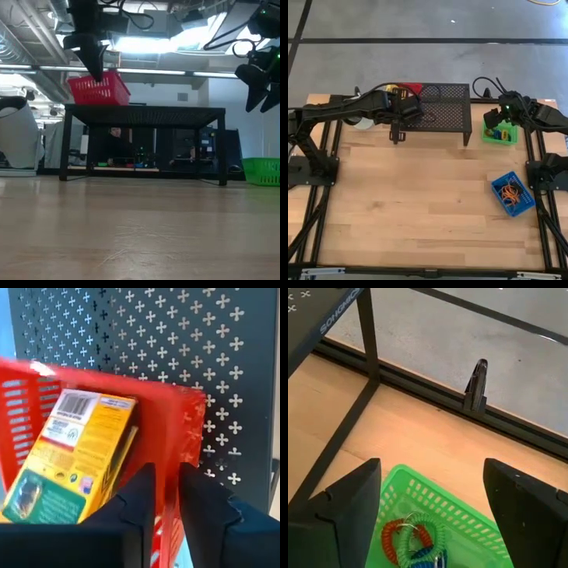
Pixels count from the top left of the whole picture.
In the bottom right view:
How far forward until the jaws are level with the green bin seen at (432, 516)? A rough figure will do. Looks like 11 centimetres.
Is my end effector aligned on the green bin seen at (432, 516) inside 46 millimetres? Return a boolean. False
